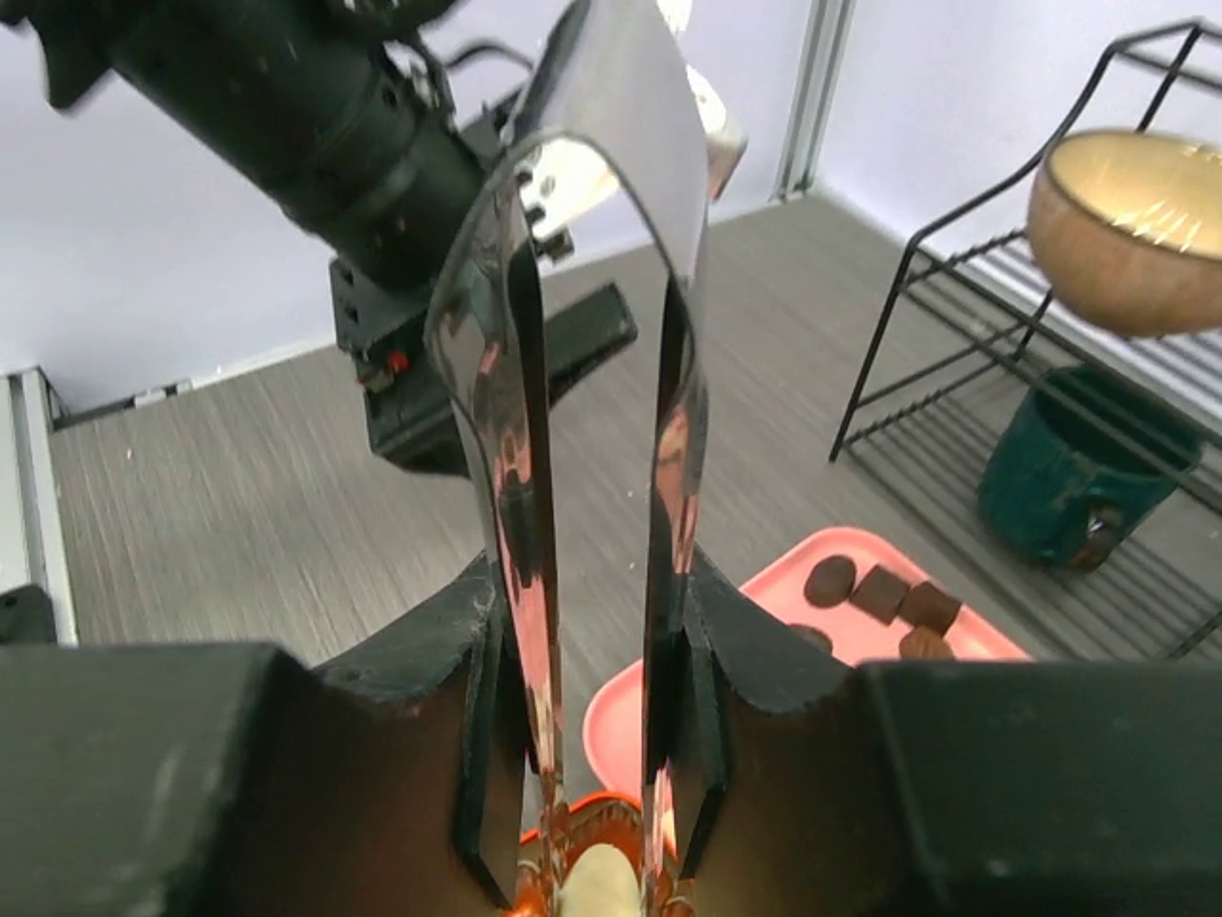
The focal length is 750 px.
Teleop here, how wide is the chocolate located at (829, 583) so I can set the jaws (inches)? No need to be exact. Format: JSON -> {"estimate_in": 1}
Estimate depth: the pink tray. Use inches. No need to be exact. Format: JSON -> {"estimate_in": 16}
